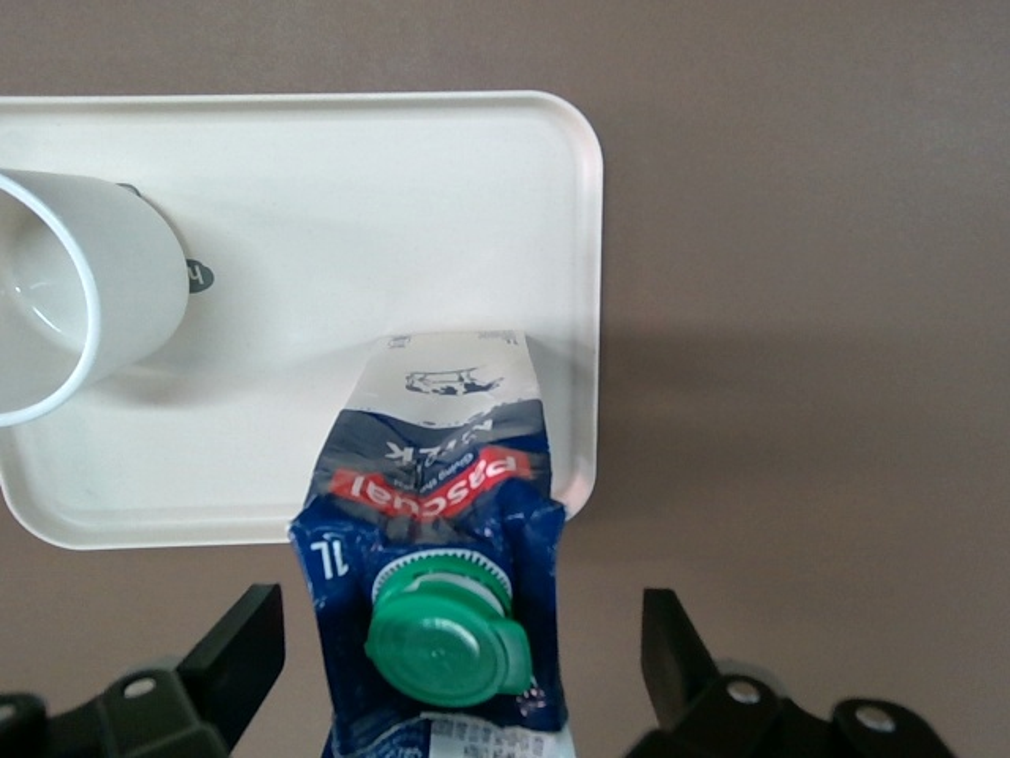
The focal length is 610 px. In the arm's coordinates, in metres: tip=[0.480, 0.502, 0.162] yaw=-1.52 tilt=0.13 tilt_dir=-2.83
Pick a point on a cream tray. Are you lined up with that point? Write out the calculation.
Cream tray: pixel (395, 190)
Where the gripper would land: (468, 603)
Gap right in the image ≈ -0.035 m
Gap up in the image ≈ 0.116 m
Image right, in the arm's axes = (cos(yaw), sin(yaw)) = (cos(-1.52), sin(-1.52)) = (0.051, -0.999)
Image up, in the arm's axes = (-sin(yaw), cos(yaw)) = (0.999, 0.051)
Move = gap right × image right + gap up × image up = -0.035 × (0.051, -0.999) + 0.116 × (0.999, 0.051) = (0.114, 0.041) m
New position = tip + move = (0.480, 0.502) + (0.114, 0.041) = (0.594, 0.543) m
Length of the move = √(0.114² + 0.041²) = 0.121 m
Lined up (within 0.02 m)? 0.121 ≥ 0.02, so no
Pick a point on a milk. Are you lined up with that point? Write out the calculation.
Milk: pixel (439, 610)
Where the gripper would land: (468, 603)
Gap right in the image ≈ -0.005 m
Gap up in the image ≈ 0.022 m
Image right, in the arm's axes = (cos(yaw), sin(yaw)) = (cos(-1.52), sin(-1.52)) = (0.051, -0.999)
Image up, in the arm's axes = (-sin(yaw), cos(yaw)) = (0.999, 0.051)
Move = gap right × image right + gap up × image up = -0.005 × (0.051, -0.999) + 0.022 × (0.999, 0.051) = (0.022, 0.006) m
New position = tip + move = (0.480, 0.502) + (0.022, 0.006) = (0.502, 0.508) m
Length of the move = √(0.022² + 0.006²) = 0.023 m
Lined up (within 0.02 m)? 0.023 ≥ 0.02, so no
